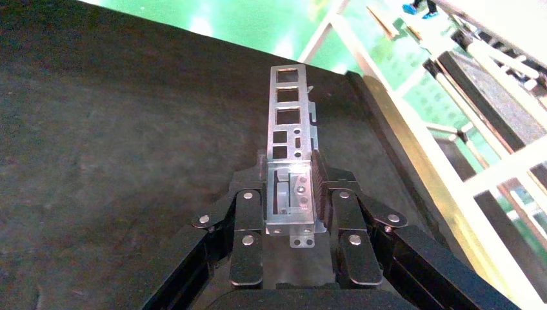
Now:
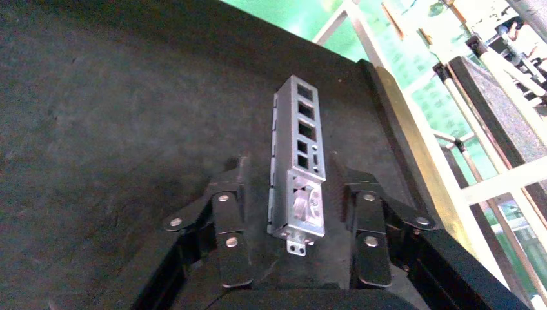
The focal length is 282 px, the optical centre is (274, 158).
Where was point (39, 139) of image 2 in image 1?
[69, 188]
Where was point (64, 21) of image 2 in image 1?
[78, 82]
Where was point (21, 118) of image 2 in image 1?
[53, 171]
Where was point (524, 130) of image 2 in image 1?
[521, 114]
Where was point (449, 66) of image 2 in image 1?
[439, 62]
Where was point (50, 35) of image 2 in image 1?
[68, 95]
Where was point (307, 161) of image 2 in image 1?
moved
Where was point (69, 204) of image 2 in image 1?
[100, 241]
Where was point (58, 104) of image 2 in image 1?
[81, 155]
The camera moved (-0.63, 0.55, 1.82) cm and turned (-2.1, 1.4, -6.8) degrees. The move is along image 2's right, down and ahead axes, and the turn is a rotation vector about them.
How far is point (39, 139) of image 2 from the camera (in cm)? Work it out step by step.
Same point in image 1: (69, 188)
Lens distortion: small
Without the rotation = (69, 188) rotated by (2.1, -1.4, 6.8) degrees = (57, 153)
Disparity in x = 57 - 39 = 18 px
Pixels from centre = 57 - 274 = -217 px
Depth = (focal length · move right - pixels from centre · move ahead) / disparity = (282 · (-0.63) - (-217) · 1.82) / 18 = (-177.66 - (-394.94)) / 18 = 217.28 / 18 = 12.1 cm
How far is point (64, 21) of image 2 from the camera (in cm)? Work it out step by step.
Same point in image 1: (78, 82)
Lens distortion: small
Without the rotation = (78, 82) rotated by (2.1, -1.4, 6.8) degrees = (77, 46)
Disparity in y = 46 - 21 = 25 px
Pixels from centre = 46 - 158 = -112 px
Depth = (focal length · move down - pixels from centre · move ahead) / disparity = (282 · 0.55 - (-112) · 1.82) / 25 = (155.1 - (-203.84)) / 25 = 358.94 / 25 = 14.4 cm
